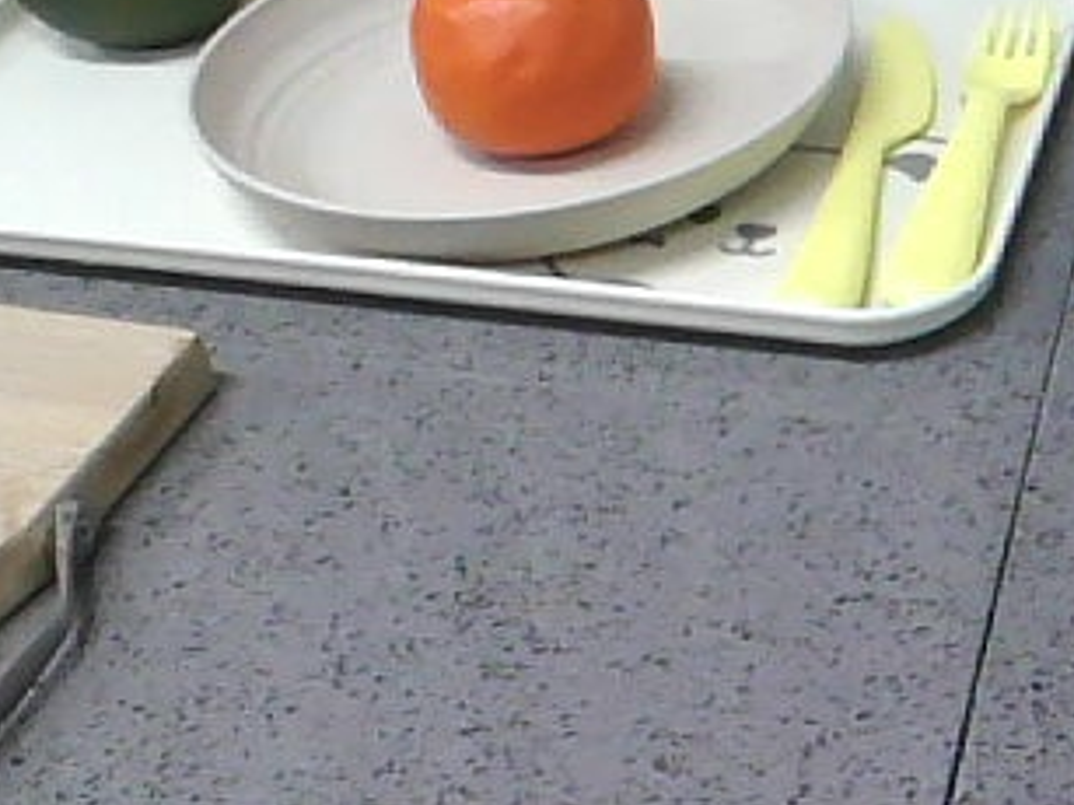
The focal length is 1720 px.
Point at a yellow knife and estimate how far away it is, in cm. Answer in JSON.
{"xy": [827, 271], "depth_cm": 45.7}
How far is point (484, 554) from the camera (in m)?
0.398
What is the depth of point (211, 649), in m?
0.382
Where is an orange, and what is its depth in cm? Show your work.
Location: (533, 22)
Edges: (411, 36), (652, 36)
Apparent size = 652 - 411 = 241 px
Physical size ~ 6.9 cm
Depth = focal length * physical size / apparent size = 1720 * 6.9 / 241 = 49.2 cm
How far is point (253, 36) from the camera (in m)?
0.552
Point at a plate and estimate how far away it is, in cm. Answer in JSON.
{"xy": [309, 110], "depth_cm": 55.6}
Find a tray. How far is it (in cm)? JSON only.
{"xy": [19, 145], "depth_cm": 55.9}
